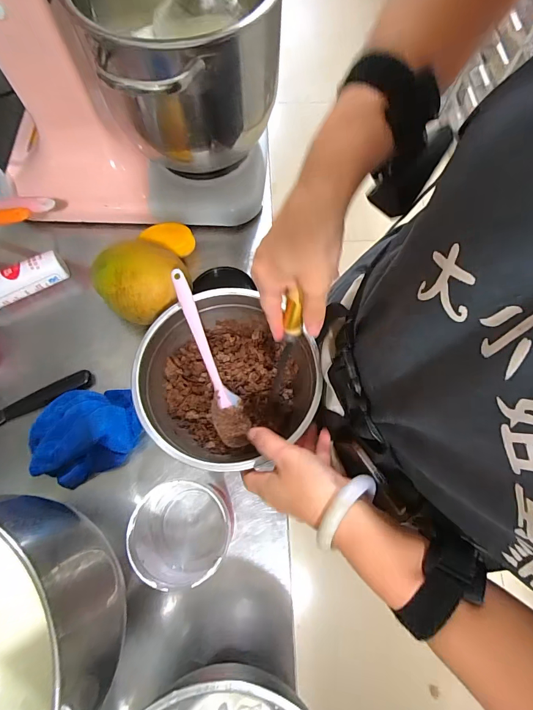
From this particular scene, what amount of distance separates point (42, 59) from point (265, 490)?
1.682 ft

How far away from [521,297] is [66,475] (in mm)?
458

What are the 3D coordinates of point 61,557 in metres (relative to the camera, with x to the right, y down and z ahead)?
(-0.172, 0.170, 0.303)

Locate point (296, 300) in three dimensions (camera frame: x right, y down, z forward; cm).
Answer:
(2.6, -4.7, 31.3)

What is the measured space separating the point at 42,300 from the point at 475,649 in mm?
611

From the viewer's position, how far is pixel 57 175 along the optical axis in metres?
0.491

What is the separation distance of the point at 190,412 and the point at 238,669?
0.251m

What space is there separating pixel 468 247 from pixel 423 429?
0.390 feet

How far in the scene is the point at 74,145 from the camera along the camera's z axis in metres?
0.470

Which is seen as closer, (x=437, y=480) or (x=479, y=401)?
(x=479, y=401)

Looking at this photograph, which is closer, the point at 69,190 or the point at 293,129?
the point at 69,190

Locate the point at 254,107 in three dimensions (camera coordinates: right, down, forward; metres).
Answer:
(-0.014, -0.294, 0.427)

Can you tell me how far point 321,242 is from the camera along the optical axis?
0.828 ft

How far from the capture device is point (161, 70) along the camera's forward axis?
1.172 feet

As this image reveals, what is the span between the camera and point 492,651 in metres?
0.211

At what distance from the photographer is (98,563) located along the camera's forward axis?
34.9 centimetres

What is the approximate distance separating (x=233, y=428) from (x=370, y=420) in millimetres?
156

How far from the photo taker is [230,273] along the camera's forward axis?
0.520 metres

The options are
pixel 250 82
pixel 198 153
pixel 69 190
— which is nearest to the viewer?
pixel 250 82

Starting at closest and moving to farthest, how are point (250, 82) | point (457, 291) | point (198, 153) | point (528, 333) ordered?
point (528, 333) → point (457, 291) → point (250, 82) → point (198, 153)

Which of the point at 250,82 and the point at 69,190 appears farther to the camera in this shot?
the point at 69,190

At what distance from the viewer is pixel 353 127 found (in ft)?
0.734

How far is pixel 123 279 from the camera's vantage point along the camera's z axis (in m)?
0.434
